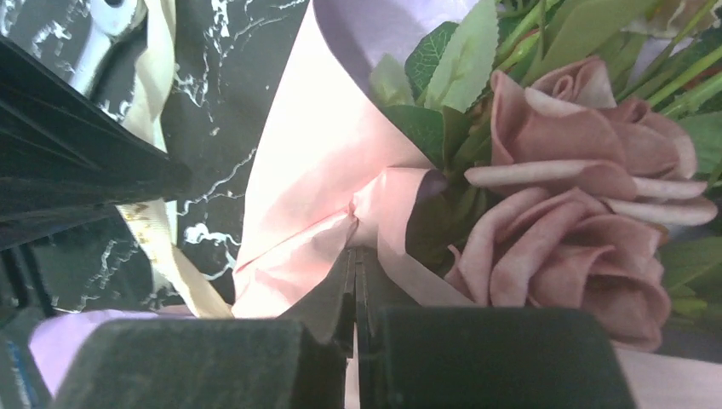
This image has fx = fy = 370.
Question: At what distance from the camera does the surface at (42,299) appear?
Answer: I'd say 31.4 centimetres.

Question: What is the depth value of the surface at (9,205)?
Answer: 10.6 centimetres, roughly.

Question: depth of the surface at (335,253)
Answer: Around 12.8 centimetres.

